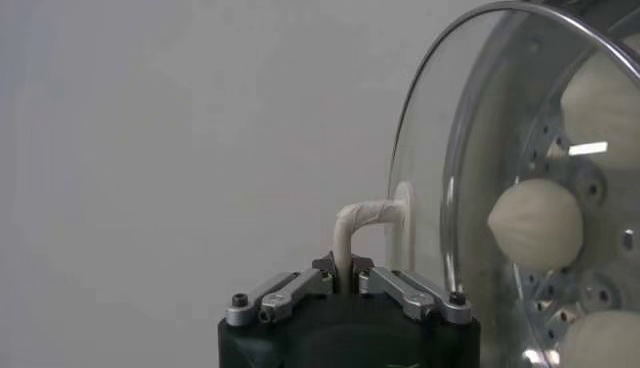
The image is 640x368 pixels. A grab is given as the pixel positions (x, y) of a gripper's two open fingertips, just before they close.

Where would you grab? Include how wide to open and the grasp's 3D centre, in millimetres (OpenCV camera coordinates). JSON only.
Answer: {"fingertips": [[520, 178], [555, 274]], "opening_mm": 87, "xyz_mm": [176, 27, 266]}

